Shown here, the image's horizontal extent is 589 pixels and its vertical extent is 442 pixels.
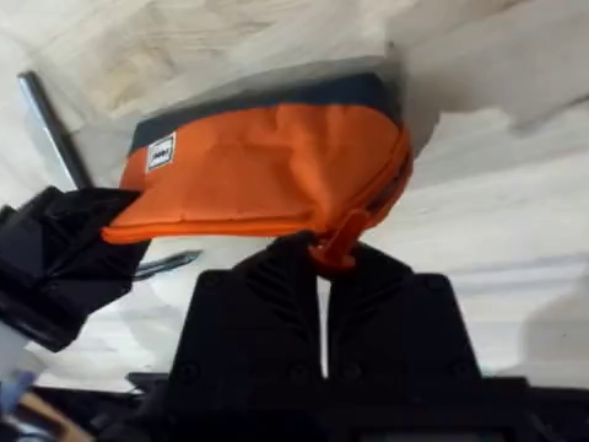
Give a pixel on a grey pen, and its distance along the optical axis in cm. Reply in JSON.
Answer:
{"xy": [47, 117], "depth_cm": 38.9}

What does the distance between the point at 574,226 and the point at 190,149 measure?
247mm

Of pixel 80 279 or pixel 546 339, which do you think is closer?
pixel 80 279

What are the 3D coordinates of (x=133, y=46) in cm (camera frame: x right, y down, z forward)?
(-11.0, -12.0, 31.2)

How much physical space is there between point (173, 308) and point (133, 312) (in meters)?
0.083

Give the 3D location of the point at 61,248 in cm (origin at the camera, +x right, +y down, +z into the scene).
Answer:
(-16.1, 1.9, 32.2)

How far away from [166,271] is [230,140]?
0.287 metres

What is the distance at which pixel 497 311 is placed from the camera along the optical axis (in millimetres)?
356

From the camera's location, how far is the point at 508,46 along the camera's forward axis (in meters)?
0.221

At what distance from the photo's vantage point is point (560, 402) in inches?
15.32

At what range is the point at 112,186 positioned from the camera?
17.13 inches

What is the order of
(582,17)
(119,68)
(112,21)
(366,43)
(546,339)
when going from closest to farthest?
(582,17), (366,43), (112,21), (119,68), (546,339)

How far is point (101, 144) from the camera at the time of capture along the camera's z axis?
0.399m

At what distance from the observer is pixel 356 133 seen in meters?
0.230

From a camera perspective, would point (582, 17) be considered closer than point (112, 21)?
Yes

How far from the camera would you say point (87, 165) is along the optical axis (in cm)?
42.7

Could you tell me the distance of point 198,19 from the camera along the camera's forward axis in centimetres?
27.9

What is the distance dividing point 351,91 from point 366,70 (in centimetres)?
2.5
